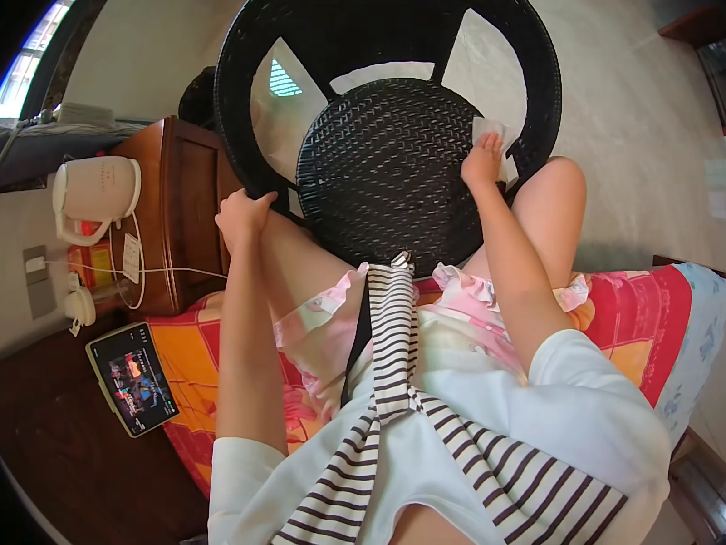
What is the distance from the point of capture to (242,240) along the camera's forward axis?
1.240 feet

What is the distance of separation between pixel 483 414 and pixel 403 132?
0.514 m

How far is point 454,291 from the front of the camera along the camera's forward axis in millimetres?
426

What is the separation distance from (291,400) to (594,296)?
2.216ft

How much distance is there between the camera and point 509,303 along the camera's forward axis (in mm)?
304

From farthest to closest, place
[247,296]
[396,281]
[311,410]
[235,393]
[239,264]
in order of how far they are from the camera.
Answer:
[311,410] → [396,281] → [239,264] → [247,296] → [235,393]

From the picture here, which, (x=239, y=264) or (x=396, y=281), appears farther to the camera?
(x=396, y=281)

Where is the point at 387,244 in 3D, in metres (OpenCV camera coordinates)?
(0.048, -0.056, 0.549)

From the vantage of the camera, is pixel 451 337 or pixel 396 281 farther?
pixel 396 281

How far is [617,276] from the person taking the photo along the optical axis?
0.442 meters

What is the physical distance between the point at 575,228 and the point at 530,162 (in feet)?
0.472

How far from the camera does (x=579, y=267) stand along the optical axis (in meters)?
0.824

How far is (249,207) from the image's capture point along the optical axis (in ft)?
1.334

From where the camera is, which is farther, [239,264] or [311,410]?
[311,410]

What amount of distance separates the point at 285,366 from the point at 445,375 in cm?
36.5

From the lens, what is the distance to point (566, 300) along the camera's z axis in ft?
1.106

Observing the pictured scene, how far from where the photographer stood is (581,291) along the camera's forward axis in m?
0.342

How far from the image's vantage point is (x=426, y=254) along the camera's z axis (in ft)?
1.784

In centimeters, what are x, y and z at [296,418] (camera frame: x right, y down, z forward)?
(-15.7, 32.9, 56.2)

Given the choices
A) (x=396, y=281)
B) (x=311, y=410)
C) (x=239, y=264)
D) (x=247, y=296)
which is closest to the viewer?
(x=247, y=296)

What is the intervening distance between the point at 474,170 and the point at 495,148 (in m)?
0.111

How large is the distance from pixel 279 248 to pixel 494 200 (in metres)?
0.350

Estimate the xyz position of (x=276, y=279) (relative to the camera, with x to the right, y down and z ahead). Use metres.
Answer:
(-0.135, 0.010, 0.422)
